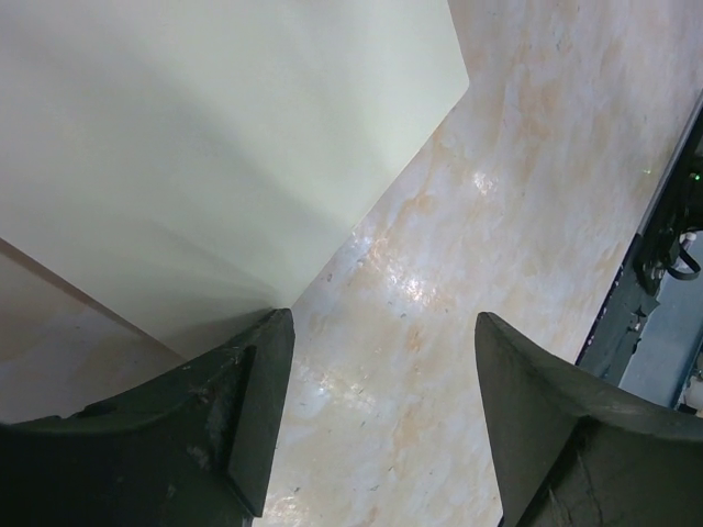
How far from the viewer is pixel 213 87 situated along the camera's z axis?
0.397 ft

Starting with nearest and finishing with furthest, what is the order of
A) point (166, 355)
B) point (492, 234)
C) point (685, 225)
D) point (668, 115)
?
point (166, 355) → point (492, 234) → point (668, 115) → point (685, 225)

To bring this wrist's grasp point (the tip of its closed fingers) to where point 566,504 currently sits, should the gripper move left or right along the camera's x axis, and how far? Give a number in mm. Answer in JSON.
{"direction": "right", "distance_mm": 25}

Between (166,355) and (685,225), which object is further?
(685,225)

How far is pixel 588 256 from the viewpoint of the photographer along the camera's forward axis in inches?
12.64

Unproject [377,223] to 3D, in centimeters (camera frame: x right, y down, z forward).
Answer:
(1.0, -1.5, 17.3)

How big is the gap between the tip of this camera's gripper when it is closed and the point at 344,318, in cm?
2.8

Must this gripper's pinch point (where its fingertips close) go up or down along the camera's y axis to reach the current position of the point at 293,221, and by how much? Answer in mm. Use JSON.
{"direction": "up", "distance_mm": 32}

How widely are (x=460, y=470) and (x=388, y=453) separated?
0.08m

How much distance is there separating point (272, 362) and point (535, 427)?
68 millimetres

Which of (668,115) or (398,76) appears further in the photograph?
(668,115)

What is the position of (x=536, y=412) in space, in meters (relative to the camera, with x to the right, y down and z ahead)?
(0.035, 0.028, 0.087)

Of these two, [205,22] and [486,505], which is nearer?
[205,22]

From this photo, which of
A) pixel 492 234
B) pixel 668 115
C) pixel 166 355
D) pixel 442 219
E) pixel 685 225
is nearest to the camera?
pixel 166 355

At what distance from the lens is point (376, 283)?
181 millimetres

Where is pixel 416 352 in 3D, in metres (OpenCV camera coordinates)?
(0.029, 0.040, 0.211)

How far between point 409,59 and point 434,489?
0.22m

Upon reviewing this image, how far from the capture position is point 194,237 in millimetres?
128

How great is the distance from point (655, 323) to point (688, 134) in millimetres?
195

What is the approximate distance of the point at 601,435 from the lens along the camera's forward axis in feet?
0.20

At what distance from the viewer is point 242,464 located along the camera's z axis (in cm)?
10.1

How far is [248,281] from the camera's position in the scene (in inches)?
5.62

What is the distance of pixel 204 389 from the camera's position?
0.09 meters

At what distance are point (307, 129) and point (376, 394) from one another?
113 mm

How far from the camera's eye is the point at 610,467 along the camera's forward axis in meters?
0.06

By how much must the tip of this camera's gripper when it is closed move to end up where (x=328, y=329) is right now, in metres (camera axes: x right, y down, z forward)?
(-0.017, 0.004, 0.021)

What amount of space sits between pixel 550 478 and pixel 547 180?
0.20 meters
